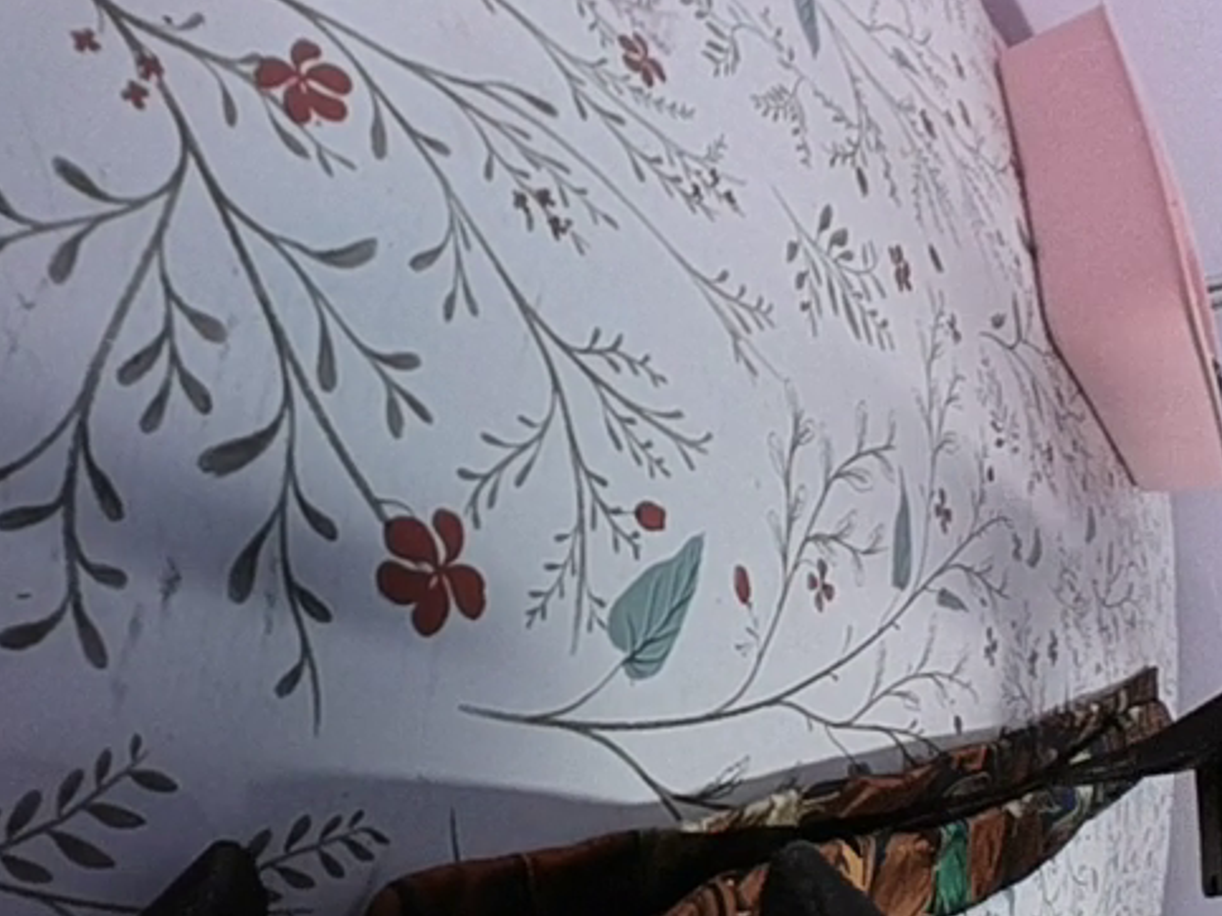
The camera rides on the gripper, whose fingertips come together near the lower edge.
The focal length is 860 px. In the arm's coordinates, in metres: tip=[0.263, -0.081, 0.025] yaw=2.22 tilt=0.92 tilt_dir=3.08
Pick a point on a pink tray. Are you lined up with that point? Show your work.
Pink tray: at (1124, 264)
Going straight down, the gripper lands at: (401, 850)
Gap right in the image: about 0.374 m
Gap up in the image: about 0.193 m
Image right, in the arm's axes = (cos(yaw), sin(yaw)) = (cos(2.22), sin(2.22)) = (-0.605, 0.797)
Image up, in the arm's axes = (-sin(yaw), cos(yaw)) = (-0.797, -0.605)
Move = gap right * image right + gap up * image up = 0.374 * (-0.605, 0.797) + 0.193 * (-0.797, -0.605) = (-0.380, 0.181) m
Target = tip + move = (0.263, -0.081) + (-0.380, 0.181) = (-0.117, 0.100) m
Length of the move = sqrt((-0.380)^2 + 0.181^2) = 0.421 m
Lined up (within 0.02 m)? 0.421 >= 0.02, so no
